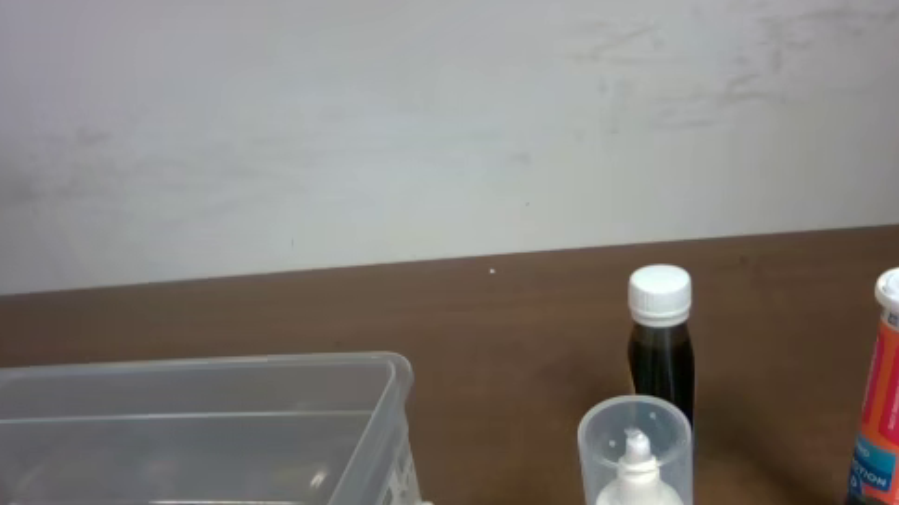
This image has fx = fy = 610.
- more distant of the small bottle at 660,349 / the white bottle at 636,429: the small bottle
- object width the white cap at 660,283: 3 cm
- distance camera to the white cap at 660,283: 29 cm
